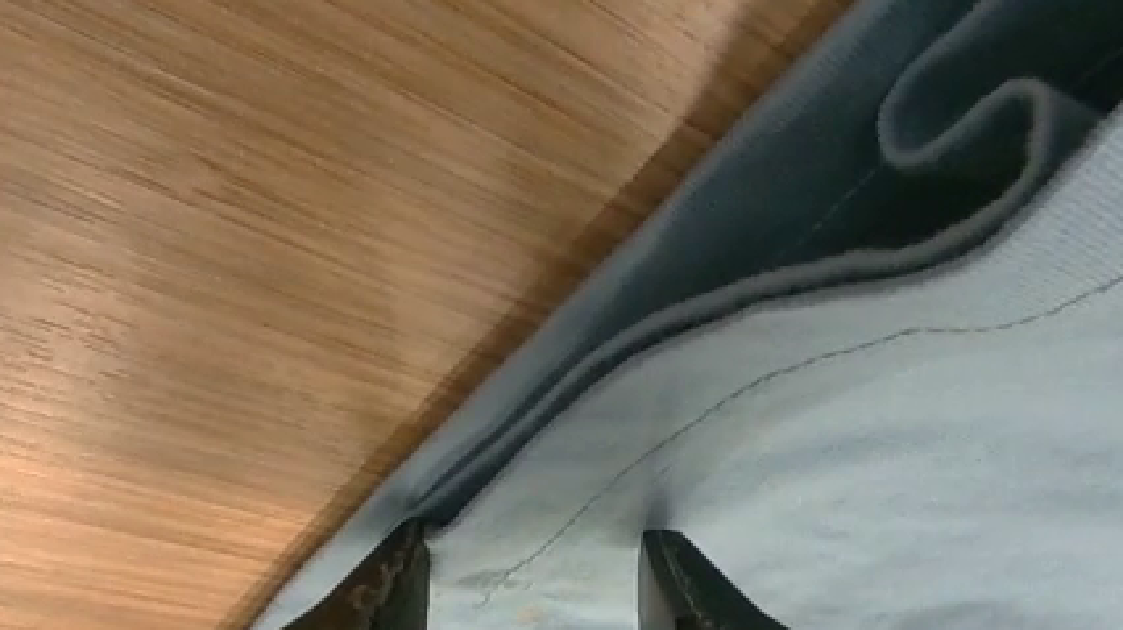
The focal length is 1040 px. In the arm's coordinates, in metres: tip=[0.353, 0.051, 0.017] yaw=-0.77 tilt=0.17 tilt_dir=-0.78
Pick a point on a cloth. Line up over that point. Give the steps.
Cloth: pixel (1000, 351)
Where the gripper would land: (535, 528)
Error right in the picture ≈ 0.058 m
Error up in the picture ≈ 0.033 m
Picture right, in the arm's axes = (cos(yaw), sin(yaw)) = (cos(-0.77), sin(-0.77)) = (0.718, -0.696)
Picture up, in the arm's axes = (-sin(yaw), cos(yaw)) = (0.696, 0.718)
Move = error right × picture right + error up × picture up = 0.058 × (0.718, -0.696) + 0.033 × (0.696, 0.718) = (0.065, -0.017) m
Goal = tip + move = (0.353, 0.051) + (0.065, -0.017) = (0.418, 0.034) m
Distance to move = √(0.065² + (-0.017)²) = 0.067 m
Lined up to begin with (within 0.02 m)? 0.067 ≥ 0.02, so no
